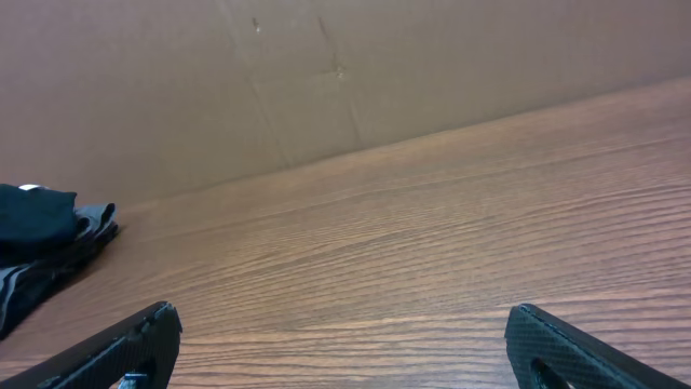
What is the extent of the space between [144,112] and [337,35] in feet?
1.260

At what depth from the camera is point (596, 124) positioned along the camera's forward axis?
0.473 m

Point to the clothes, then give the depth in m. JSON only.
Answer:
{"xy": [31, 216], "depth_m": 0.501}

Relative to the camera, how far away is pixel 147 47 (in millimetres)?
578

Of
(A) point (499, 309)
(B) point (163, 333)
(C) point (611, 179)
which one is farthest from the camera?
(C) point (611, 179)

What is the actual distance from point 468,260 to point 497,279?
3.5 centimetres

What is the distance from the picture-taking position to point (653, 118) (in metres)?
0.447

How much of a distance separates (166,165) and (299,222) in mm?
373

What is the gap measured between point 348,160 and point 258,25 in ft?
0.851

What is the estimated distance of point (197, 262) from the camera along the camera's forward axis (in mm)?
482

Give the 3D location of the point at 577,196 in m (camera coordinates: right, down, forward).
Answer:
(0.248, 0.003, 0.367)

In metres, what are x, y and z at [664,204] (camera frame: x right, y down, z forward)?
(0.299, 0.011, 0.322)

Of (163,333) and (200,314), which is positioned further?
(200,314)

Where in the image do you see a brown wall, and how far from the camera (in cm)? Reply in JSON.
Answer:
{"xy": [323, 75], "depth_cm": 57.9}

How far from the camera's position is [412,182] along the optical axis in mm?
491

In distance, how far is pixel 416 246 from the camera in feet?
1.237

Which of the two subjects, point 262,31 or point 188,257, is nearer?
point 188,257

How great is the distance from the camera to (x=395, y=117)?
60.5 cm

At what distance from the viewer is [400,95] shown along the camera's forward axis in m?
0.585
